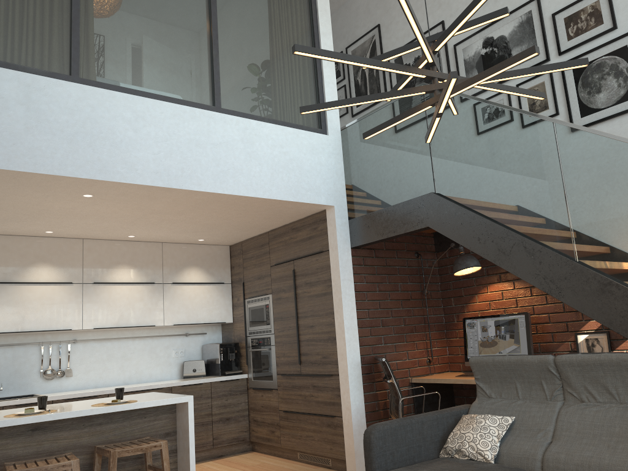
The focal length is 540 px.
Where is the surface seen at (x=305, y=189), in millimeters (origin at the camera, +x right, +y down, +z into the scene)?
(-75, -421, 4943)

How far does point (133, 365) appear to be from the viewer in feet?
19.9

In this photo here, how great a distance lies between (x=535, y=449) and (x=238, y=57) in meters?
3.83

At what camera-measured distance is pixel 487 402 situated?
3665mm

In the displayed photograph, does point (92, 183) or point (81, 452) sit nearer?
point (81, 452)

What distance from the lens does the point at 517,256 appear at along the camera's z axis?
12.2 ft

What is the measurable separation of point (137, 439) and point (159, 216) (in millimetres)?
2025

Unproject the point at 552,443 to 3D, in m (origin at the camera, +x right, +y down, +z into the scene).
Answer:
(1.36, 1.19, 3.11)

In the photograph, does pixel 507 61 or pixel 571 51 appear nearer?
pixel 507 61

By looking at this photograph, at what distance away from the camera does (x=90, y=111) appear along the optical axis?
12.8ft

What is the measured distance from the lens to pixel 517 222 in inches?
149

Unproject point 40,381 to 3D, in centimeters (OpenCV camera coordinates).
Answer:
(-277, 147, 551)

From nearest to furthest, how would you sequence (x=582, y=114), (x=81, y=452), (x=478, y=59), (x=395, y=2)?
(x=81, y=452) < (x=582, y=114) < (x=478, y=59) < (x=395, y=2)

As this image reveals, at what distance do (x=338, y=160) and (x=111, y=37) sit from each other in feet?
7.34

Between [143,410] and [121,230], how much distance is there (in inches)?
84.2

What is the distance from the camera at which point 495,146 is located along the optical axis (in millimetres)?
3963

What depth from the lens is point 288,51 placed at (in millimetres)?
5210

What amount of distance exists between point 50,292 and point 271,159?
2.66 m

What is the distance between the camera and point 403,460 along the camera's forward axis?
330cm

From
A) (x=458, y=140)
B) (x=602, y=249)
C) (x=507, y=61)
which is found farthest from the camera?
(x=458, y=140)

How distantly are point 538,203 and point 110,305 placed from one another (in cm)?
433

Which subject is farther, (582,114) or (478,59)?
(478,59)

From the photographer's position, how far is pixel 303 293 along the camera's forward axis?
5.43 m
